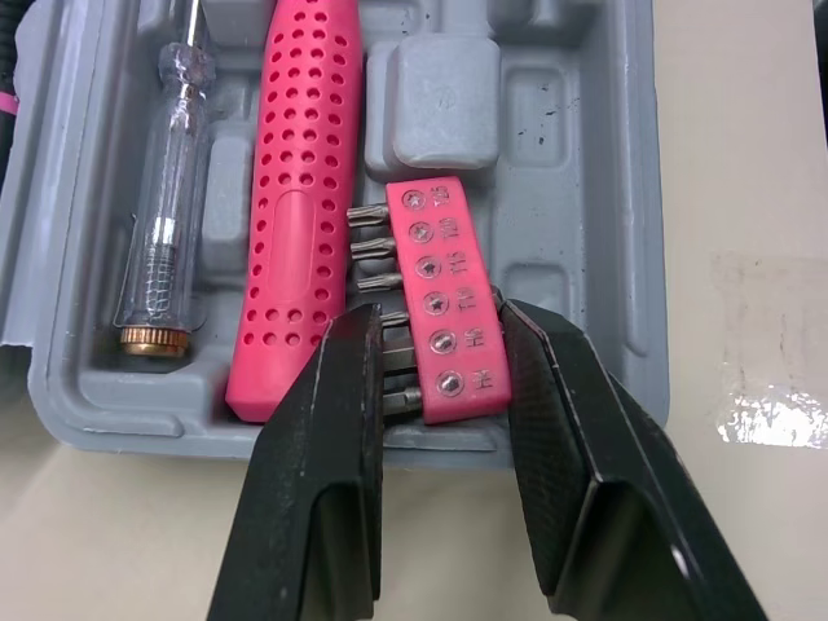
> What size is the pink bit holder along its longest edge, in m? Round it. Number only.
0.05
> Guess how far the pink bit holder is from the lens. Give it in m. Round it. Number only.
0.09
